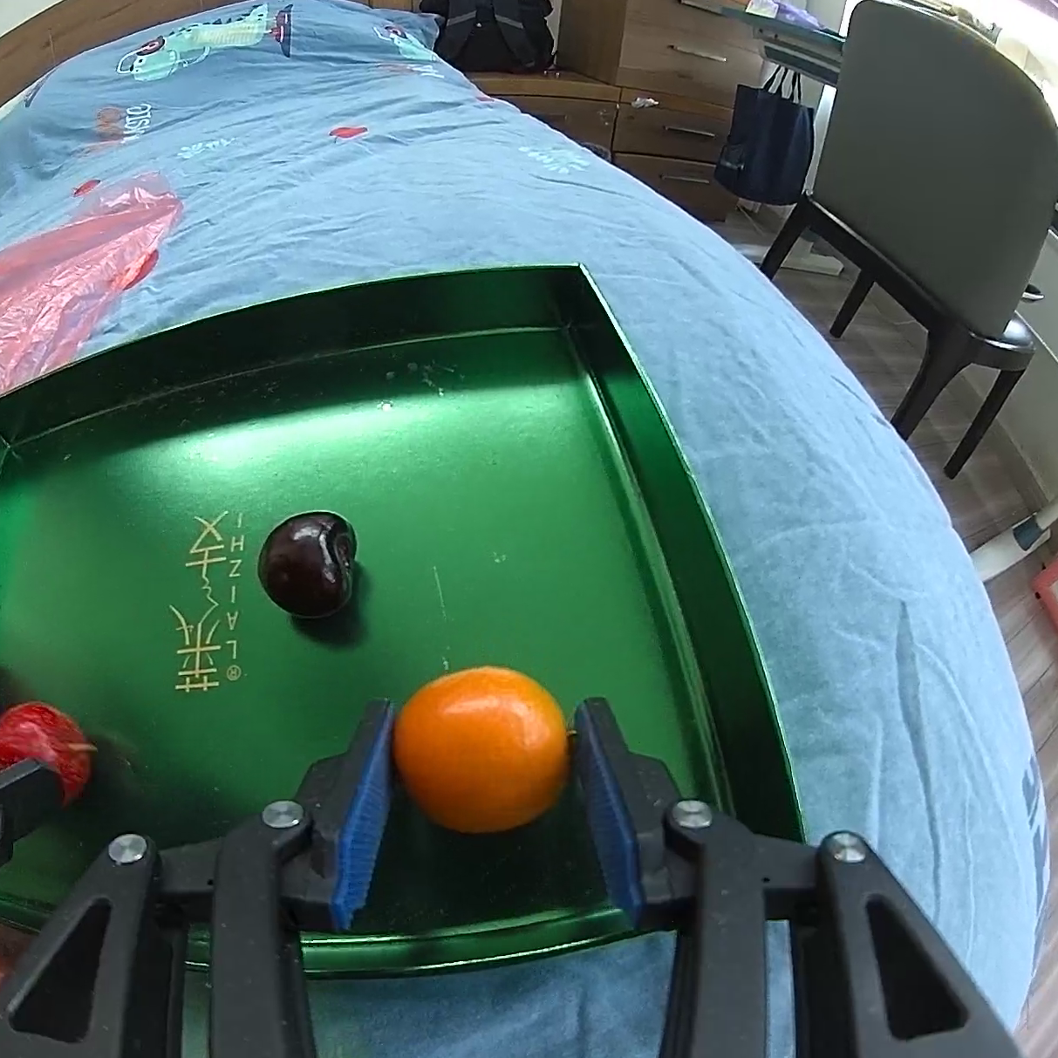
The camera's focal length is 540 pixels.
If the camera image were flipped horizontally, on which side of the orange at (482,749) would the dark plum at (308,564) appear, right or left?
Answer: right
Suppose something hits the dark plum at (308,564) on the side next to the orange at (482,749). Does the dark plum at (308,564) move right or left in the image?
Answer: left
